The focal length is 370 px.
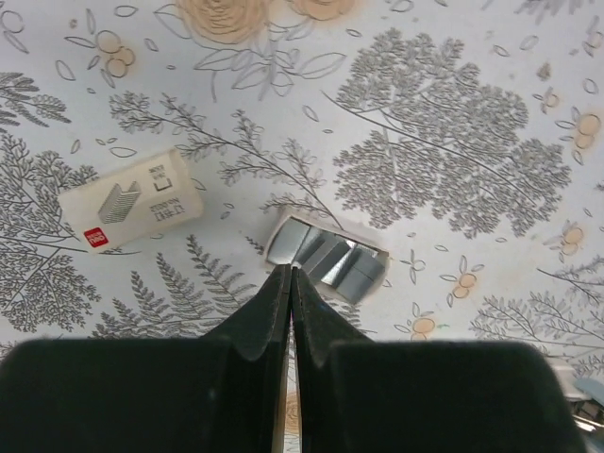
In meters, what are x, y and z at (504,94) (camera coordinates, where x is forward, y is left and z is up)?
(0.168, -0.096, 0.062)

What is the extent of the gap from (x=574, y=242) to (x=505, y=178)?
61 mm

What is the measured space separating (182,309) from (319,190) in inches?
3.91

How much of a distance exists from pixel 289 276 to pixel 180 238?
0.082 m

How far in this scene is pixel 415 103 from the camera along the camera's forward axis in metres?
0.167

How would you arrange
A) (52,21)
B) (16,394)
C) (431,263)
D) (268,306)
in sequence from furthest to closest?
1. (431,263)
2. (52,21)
3. (268,306)
4. (16,394)

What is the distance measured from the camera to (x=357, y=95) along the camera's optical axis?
0.165 meters

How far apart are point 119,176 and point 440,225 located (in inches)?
6.13

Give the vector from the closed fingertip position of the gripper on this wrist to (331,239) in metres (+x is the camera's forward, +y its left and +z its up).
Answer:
(0.043, -0.021, 0.013)

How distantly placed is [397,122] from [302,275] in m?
0.089

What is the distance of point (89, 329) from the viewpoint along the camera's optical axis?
205mm

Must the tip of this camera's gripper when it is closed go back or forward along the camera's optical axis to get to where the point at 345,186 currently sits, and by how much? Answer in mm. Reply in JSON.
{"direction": "forward", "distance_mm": 32}

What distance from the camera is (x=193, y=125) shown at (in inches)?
6.52

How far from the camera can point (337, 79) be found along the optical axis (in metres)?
0.162

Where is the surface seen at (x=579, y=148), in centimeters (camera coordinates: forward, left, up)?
(18.0, -14.1, 4.0)

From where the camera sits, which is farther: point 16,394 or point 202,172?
point 202,172

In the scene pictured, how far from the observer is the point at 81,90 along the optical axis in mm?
157

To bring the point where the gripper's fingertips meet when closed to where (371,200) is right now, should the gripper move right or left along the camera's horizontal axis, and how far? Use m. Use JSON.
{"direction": "right", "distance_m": 0.040}

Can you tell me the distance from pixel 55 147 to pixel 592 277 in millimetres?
291

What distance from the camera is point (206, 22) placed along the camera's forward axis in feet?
0.492

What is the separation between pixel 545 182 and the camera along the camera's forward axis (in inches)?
7.34

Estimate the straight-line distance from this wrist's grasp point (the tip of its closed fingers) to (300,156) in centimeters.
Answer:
5.8

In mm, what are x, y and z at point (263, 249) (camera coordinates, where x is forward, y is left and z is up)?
(192, 16, -10)

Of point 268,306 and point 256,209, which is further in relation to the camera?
point 256,209

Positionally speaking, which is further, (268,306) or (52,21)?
(52,21)

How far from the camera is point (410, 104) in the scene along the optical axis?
168mm

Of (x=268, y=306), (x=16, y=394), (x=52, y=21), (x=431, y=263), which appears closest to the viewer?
(x=16, y=394)
